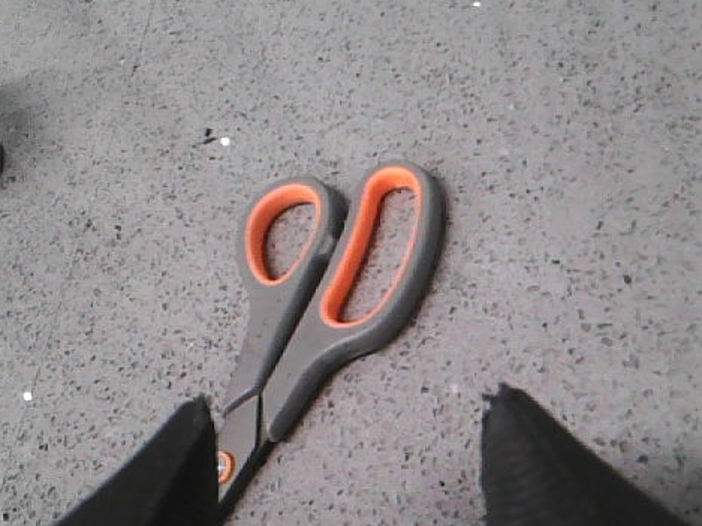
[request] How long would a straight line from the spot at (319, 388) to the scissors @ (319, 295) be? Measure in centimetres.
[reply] 3.0cm
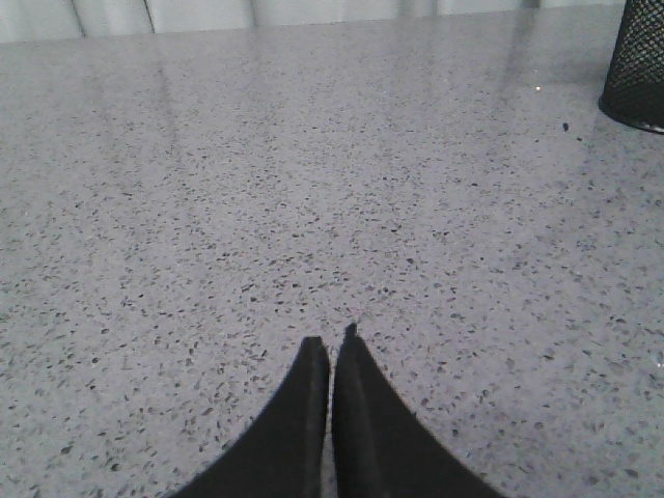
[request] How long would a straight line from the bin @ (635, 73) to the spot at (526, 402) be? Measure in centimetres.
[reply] 23.4cm
